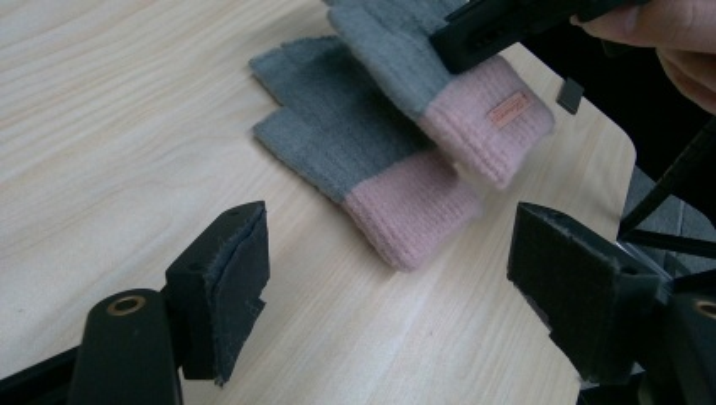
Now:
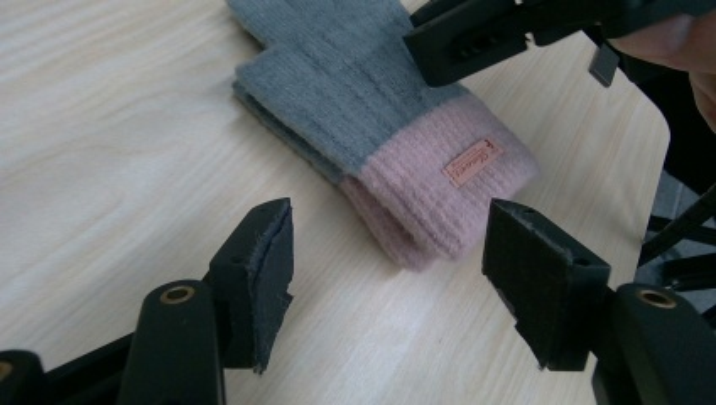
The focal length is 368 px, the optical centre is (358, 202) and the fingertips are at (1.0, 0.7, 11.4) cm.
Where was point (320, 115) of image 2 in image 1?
[314, 161]
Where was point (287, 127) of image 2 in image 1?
[291, 167]
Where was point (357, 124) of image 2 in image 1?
[343, 167]
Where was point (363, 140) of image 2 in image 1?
[348, 178]
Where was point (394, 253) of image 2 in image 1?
[388, 257]
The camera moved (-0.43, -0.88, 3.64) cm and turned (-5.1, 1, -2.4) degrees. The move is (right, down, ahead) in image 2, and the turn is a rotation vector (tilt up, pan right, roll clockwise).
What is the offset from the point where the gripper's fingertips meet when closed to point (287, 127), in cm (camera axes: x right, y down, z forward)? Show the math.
Match in image 1: (291, 167)
Lens distortion: small
Without the rotation = (291, 167) rotated by (5.1, -1, 2.4) degrees = (286, 130)
Shift in y = 130 − 127 = 3 px, too small to triangulate
Depth by eye ≈ 16.3 cm
Right of the camera = (x − centre x) × depth / focal length = (287 − 358) × 16.3 / 368 = -3.1 cm
Down from the camera = (y − centre y) × depth / focal length = (127 − 202) × 16.3 / 368 = -3.3 cm
From the fingertips = (right, down, depth) − fingertips = (-3.1, -3.3, 16.3) − (1.0, 0.7, 11.4) = (-4.1, -4.0, 4.9) cm
Is that point where the fingertips would close? no
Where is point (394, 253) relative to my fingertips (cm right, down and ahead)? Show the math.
Match in image 1: (388, 257)
Lens distortion: small
Without the rotation = (388, 257) rotated by (5.1, -1, 2.4) degrees = (380, 225)
Shift in y = 225 − 253 = -28 px
Pixels from centre = 225 − 202 = 23 px
Depth = (focal length × move down − pixels from centre × move ahead) / shift = (368 × (-0.88) − 23 × 3.64) / (-28) = (-323.84 − 83.72) / (-28) = -407.56 / (-28) = 14.6 cm
Right of the camera = (x − centre x) × depth / focal length = (394 − 358) × 14.6 / 368 = 1.4 cm
Down from the camera = (y − centre y) × depth / focal length = (253 − 202) × 14.6 / 368 = 2.0 cm
From the fingertips = (right, down, depth) − fingertips = (1.4, 2.0, 14.6) − (1.0, 0.7, 11.4) = (0.4, 1.3, 3.2) cm
Is that point where the fingertips would close? no
